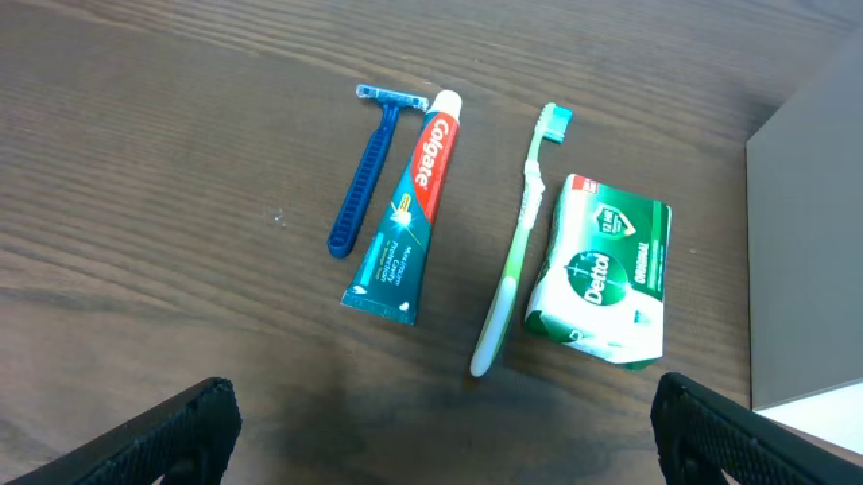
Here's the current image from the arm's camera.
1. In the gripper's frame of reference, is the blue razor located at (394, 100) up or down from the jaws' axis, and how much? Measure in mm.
Move 33 millimetres up.
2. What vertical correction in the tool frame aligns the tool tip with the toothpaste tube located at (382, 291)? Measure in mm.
Move the gripper 37 millimetres down.
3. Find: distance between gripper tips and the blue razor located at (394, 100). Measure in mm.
That's about 216 millimetres.
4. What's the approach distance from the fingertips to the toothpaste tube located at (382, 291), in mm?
Close to 102 millimetres.
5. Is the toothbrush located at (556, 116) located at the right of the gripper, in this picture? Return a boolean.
True
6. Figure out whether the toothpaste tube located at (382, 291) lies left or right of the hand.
That's left.
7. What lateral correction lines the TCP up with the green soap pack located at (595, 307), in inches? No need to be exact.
Looks like 3 inches right.
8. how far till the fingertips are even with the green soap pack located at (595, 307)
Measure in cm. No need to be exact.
That'd be 8 centimetres.
